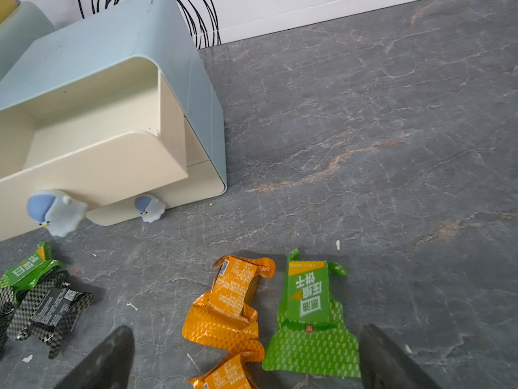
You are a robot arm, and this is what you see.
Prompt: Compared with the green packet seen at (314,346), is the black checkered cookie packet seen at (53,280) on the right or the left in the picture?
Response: left

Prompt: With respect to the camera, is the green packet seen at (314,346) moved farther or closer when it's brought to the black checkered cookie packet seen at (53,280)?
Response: farther

